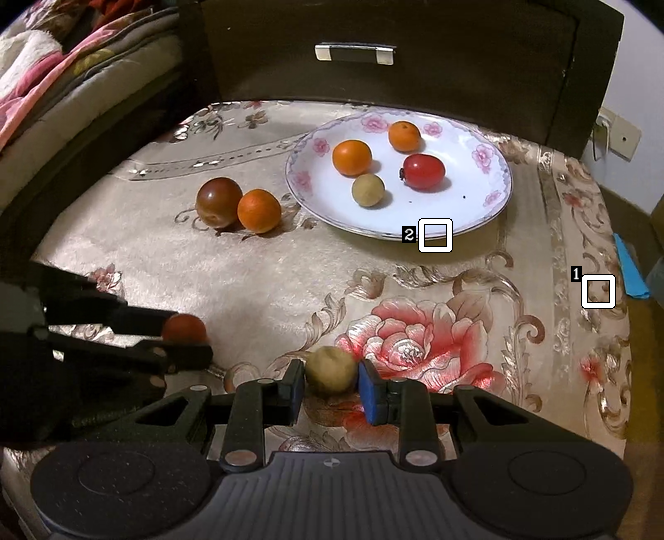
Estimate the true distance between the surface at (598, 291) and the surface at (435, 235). 5.8 inches.
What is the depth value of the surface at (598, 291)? 6.7 inches.
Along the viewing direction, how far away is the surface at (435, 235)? 6.8 inches.
